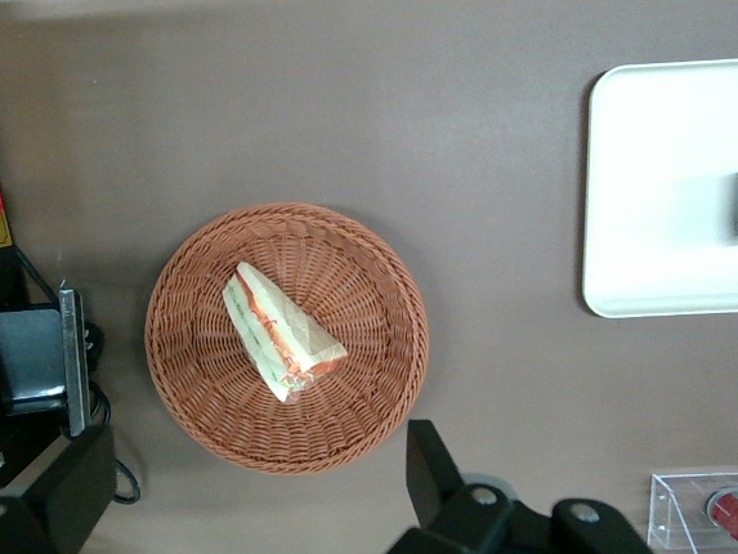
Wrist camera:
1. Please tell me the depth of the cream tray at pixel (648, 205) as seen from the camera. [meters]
Maybe 0.536 m.
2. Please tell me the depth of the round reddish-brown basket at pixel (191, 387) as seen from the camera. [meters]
Maybe 0.551 m.
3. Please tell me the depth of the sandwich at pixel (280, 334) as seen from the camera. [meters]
Maybe 0.464 m.
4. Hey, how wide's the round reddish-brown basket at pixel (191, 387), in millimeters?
292 mm wide.
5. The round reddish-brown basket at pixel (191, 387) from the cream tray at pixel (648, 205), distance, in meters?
Approximately 0.536 m.
